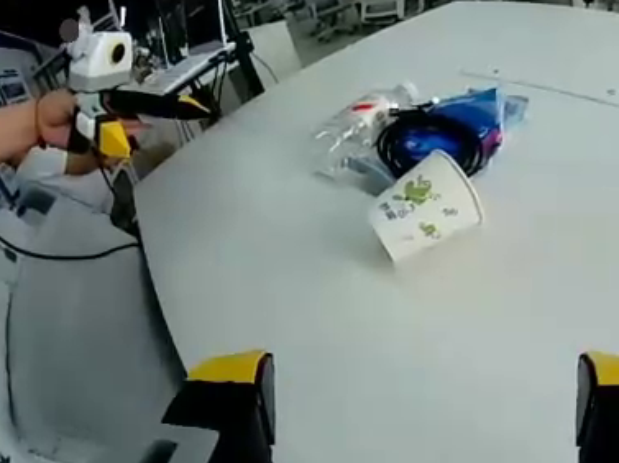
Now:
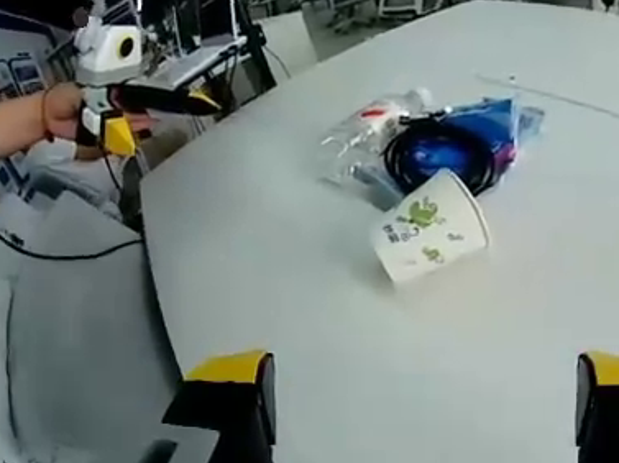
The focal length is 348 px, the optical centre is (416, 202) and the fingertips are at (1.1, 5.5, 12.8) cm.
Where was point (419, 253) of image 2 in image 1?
[416, 229]
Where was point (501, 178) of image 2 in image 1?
[490, 161]
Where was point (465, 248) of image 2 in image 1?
[459, 224]
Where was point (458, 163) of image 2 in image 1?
[448, 149]
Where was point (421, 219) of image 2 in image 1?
[416, 196]
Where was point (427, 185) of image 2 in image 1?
[420, 165]
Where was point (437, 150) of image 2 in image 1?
[427, 139]
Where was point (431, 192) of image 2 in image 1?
[424, 171]
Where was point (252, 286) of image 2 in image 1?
[249, 281]
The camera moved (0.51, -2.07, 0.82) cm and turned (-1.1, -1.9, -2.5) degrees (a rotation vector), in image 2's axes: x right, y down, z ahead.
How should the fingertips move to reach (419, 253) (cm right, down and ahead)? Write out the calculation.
Match in image 1: (416, 229)
Lens distortion: small
With the camera's turn undone = (416, 229) rotated by (1.1, 1.9, 2.5) degrees = (427, 223)
Disparity in y = 223 - 253 = -30 px
Pixels from centre = 223 - 202 = 21 px
Depth = (focal length × move down - pixels from centre × move ahead) / disparity = (348 × (-2.07) - 21 × 0.82) / (-30) = (-720.36 - 17.22) / (-30) = -737.58 / (-30) = 24.6 cm
Right of the camera = (x - centre x) × depth / focal length = (419 - 416) × 24.6 / 348 = 0.2 cm
Down from the camera = (y - centre y) × depth / focal length = (253 - 202) × 24.6 / 348 = 3.6 cm
Offset = (right, down, depth) - fingertips = (0.2, 3.6, 24.6) - (1.1, 5.5, 12.8) = (-0.9, -1.9, 11.8) cm
Between the fingers? no
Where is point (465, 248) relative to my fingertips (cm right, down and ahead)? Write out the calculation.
Match in image 1: (459, 224)
Lens distortion: small
With the camera's turn undone = (459, 224) rotated by (1.1, 1.9, 2.5) degrees = (470, 219)
Disparity in y = 219 - 248 = -29 px
Pixels from centre = 219 - 202 = 17 px
Depth = (focal length × move down - pixels from centre × move ahead) / disparity = (348 × (-2.07) - 17 × 0.82) / (-29) = (-720.36 - 13.94) / (-29) = -734.3 / (-29) = 25.3 cm
Right of the camera = (x - centre x) × depth / focal length = (465 - 416) × 25.3 / 348 = 3.6 cm
Down from the camera = (y - centre y) × depth / focal length = (248 - 202) × 25.3 / 348 = 3.3 cm
Offset = (right, down, depth) - fingertips = (3.6, 3.3, 25.3) - (1.1, 5.5, 12.8) = (2.5, -2.2, 12.5) cm
Between the fingers? no
